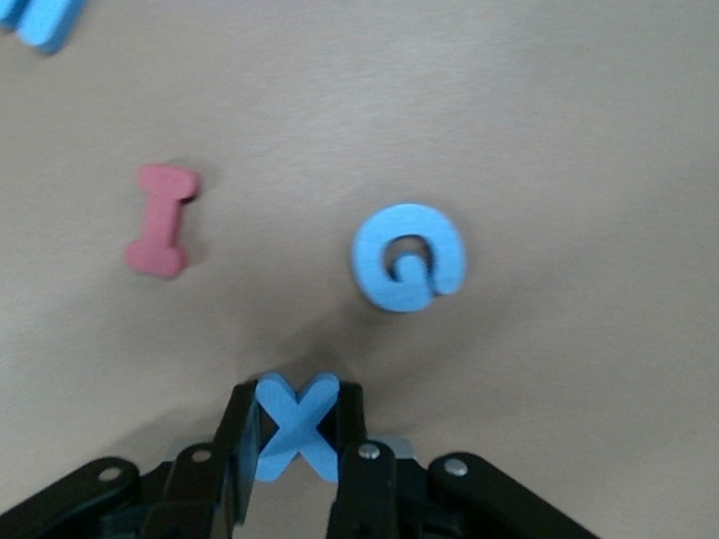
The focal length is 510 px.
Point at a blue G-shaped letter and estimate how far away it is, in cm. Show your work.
Location: (416, 283)
Opposite edges: (358, 281), (456, 231)
Apparent size = √((456 - 358)² + (281 - 231)²) = 110 px
True size ≈ 3.2 cm
Distance from the camera = focal length × true size / apparent size = 510 × 3.2 / 110 = 14.8 cm
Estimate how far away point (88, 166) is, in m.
0.154
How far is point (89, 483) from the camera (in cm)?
10.5
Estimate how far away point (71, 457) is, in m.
0.158
